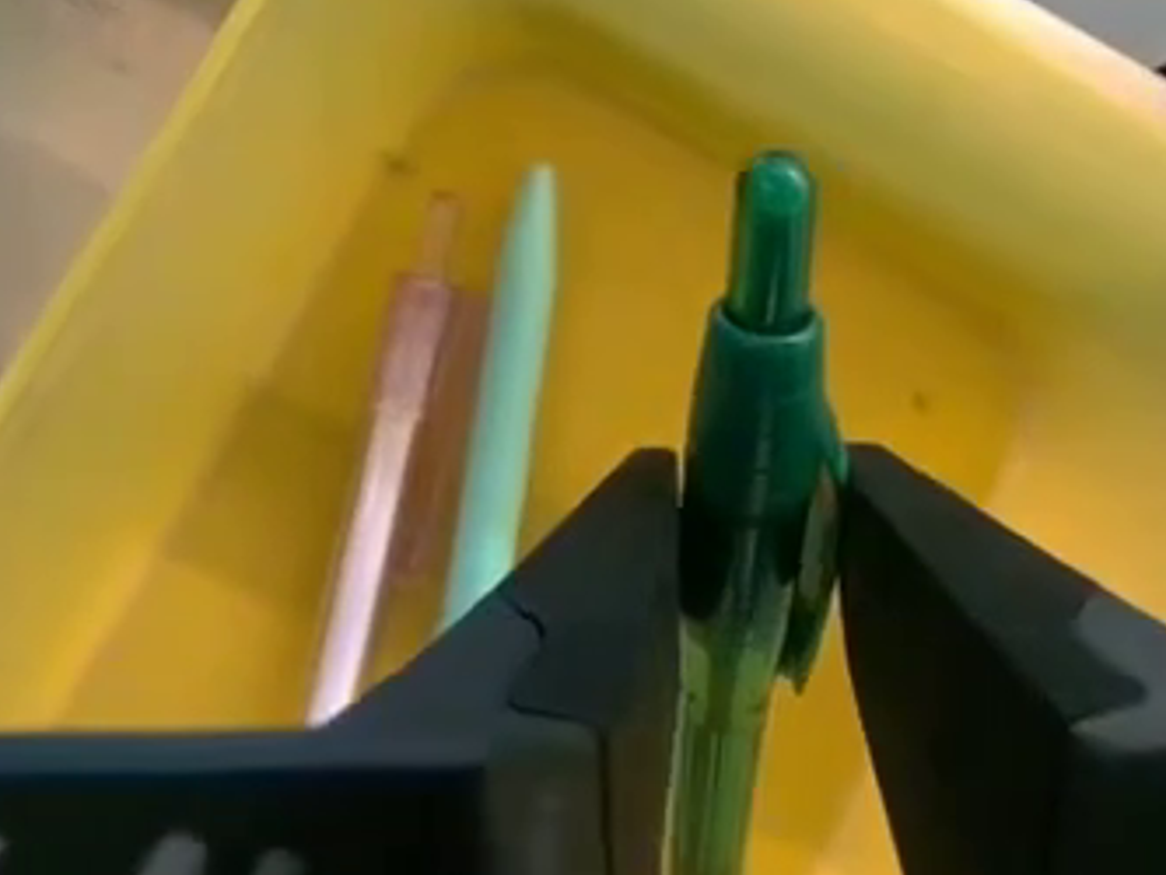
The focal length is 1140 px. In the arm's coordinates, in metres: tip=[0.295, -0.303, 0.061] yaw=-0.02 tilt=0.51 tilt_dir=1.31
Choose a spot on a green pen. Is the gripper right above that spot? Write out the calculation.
Green pen: at (744, 456)
Spot straight below the gripper: (771, 496)
Gap right in the picture ≈ -0.006 m
Gap up in the picture ≈ 0.004 m
Picture right, in the arm's axes = (cos(yaw), sin(yaw)) = (cos(-0.02), sin(-0.02)) = (1.000, -0.020)
Picture up, in the arm's axes = (-sin(yaw), cos(yaw)) = (0.020, 1.000)
Move = gap right × picture right + gap up × picture up = -0.006 × (1.000, -0.020) + 0.004 × (0.020, 1.000) = (-0.006, 0.004) m
Target = tip + move = (0.295, -0.303) + (-0.006, 0.004) = (0.289, -0.299) m
Distance to move = √((-0.006)² + 0.004²) = 0.007 m
Lined up (within 0.02 m)? 0.007 < 0.02, so yes
